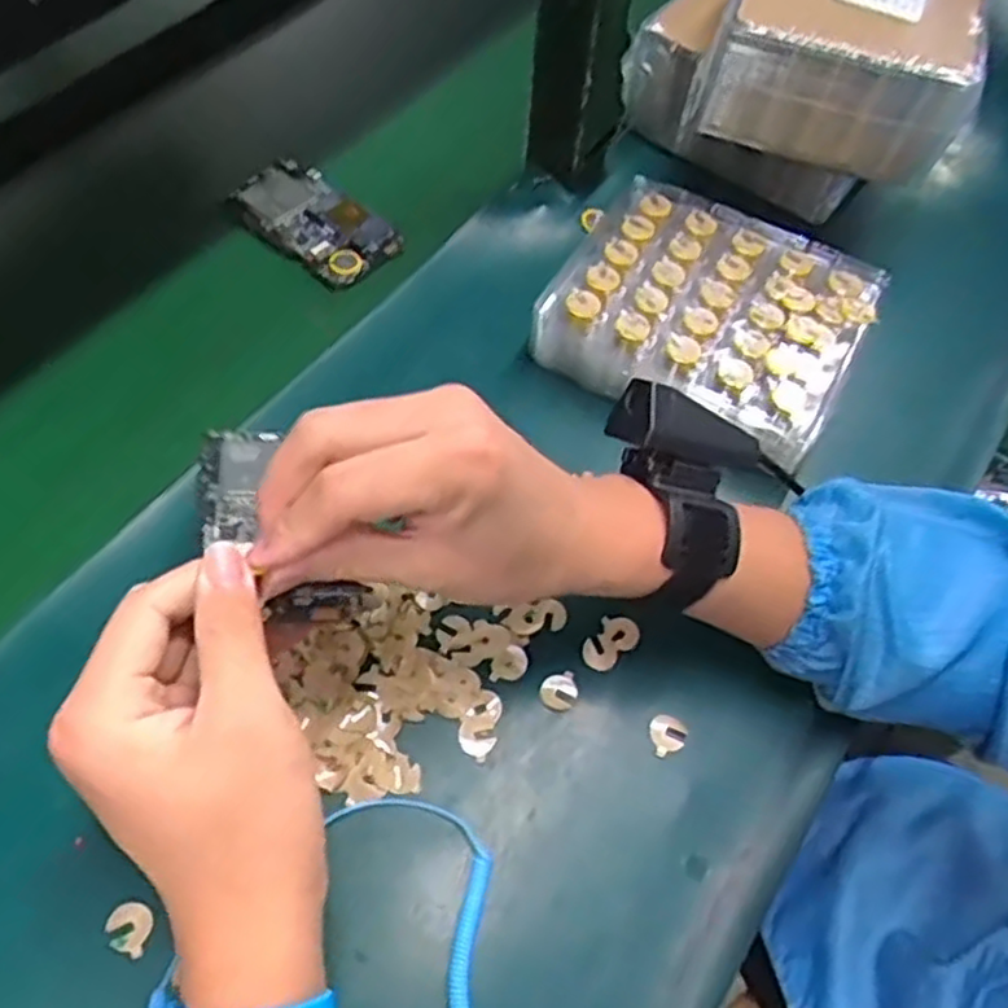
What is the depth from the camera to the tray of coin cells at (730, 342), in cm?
52.2
